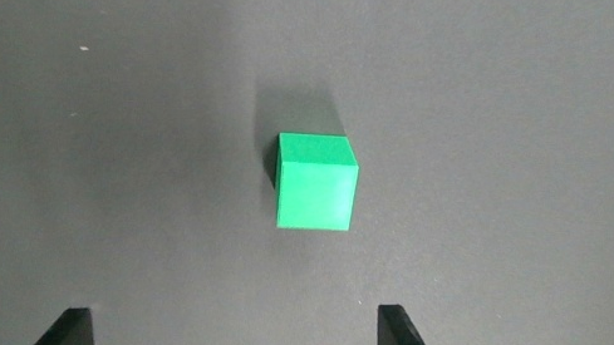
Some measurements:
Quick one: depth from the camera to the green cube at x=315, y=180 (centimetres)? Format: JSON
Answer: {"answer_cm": 21.9}
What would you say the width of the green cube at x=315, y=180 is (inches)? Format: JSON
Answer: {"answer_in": 1.5}
